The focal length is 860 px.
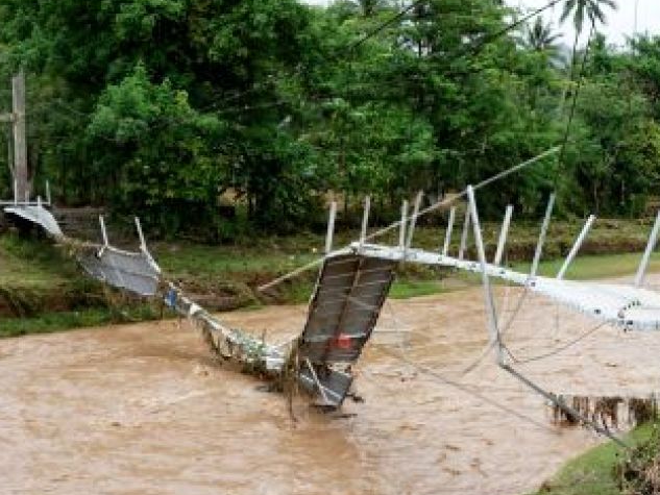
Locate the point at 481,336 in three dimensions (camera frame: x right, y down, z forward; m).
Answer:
(2.68, 1.57, 15.00)

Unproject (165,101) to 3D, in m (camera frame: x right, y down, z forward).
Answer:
(-3.06, -2.73, 16.64)

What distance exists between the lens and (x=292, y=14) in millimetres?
17829

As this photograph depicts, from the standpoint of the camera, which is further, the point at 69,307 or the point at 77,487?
the point at 69,307

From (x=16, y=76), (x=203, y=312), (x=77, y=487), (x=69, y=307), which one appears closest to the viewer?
(x=77, y=487)

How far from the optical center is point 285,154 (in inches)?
739

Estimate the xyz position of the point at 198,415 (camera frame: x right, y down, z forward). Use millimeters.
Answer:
(-1572, 2029, 10455)

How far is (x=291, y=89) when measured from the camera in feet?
62.9

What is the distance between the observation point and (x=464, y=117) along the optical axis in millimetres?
22241

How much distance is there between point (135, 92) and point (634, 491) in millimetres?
13122

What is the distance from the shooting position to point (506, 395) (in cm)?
1107

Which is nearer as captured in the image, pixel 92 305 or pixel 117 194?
pixel 92 305

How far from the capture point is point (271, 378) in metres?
11.2

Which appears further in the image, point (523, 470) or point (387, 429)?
point (387, 429)

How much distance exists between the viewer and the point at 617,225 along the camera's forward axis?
90.7ft

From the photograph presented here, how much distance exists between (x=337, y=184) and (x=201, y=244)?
151 inches

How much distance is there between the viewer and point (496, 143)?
904 inches

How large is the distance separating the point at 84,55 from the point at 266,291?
19.7 ft

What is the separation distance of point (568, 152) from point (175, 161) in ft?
44.9

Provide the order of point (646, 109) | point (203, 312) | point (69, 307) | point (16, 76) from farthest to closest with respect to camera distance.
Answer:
point (646, 109)
point (16, 76)
point (69, 307)
point (203, 312)

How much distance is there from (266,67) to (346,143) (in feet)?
10.0

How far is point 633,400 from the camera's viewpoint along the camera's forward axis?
24.2ft

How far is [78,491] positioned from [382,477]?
2833 mm
